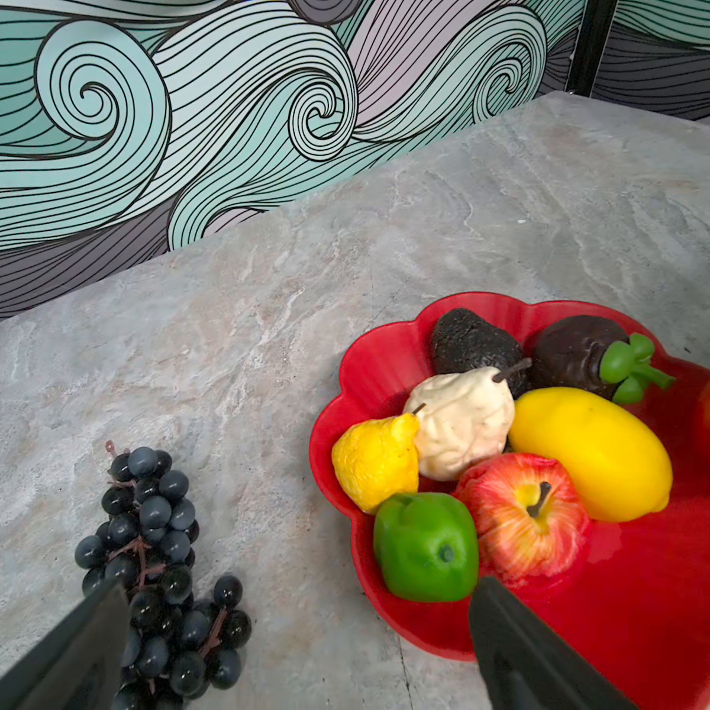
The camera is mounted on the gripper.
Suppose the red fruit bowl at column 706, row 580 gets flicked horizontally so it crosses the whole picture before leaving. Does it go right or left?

left

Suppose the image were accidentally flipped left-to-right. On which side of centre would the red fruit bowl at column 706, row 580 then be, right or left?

left

